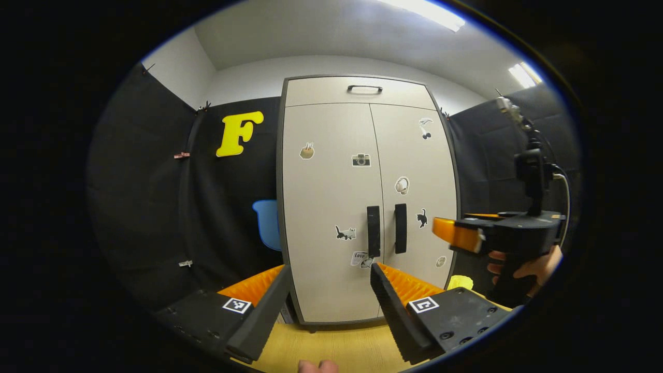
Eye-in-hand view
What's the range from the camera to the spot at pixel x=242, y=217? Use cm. 74.2 centimetres.
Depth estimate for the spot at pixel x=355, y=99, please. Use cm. It's about 44.2 centimetres away.
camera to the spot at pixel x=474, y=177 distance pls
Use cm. 82.0 centimetres from the camera.
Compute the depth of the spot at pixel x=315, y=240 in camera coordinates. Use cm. Close to 41.0 centimetres.
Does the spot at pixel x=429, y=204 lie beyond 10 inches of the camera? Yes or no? Yes
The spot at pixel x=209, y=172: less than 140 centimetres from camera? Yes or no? Yes
